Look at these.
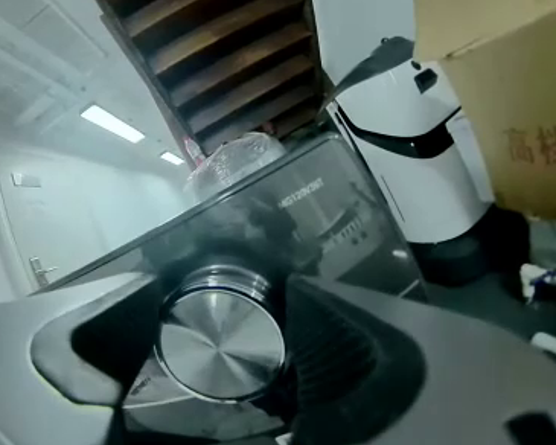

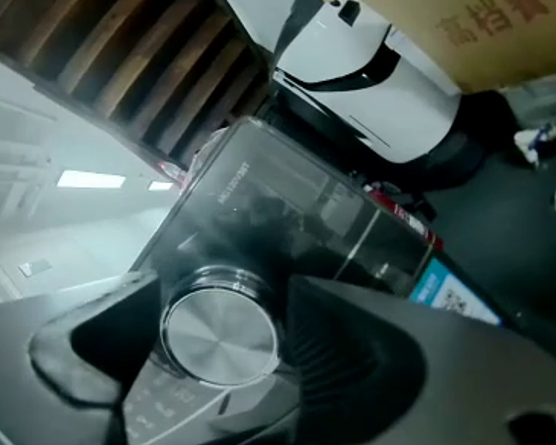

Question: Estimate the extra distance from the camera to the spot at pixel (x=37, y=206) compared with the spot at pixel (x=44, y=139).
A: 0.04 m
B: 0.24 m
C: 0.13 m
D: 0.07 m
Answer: B

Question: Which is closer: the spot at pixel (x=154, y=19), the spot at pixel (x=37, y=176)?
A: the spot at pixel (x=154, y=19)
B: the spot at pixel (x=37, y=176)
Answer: A

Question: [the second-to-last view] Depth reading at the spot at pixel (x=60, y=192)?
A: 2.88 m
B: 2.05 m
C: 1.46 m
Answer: C

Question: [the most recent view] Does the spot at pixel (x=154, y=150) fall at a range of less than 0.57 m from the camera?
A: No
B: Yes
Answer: A

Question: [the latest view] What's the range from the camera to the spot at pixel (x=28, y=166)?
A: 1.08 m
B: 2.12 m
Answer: A

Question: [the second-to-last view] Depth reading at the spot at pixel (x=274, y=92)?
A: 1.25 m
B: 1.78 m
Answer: B

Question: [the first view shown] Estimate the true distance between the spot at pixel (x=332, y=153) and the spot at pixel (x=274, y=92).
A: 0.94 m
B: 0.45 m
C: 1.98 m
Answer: C

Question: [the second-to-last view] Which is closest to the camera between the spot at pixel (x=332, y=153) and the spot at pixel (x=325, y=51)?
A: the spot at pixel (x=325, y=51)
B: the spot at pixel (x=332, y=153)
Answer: B

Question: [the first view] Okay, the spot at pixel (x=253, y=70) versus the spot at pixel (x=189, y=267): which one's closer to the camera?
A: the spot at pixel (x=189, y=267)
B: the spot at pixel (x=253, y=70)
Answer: A

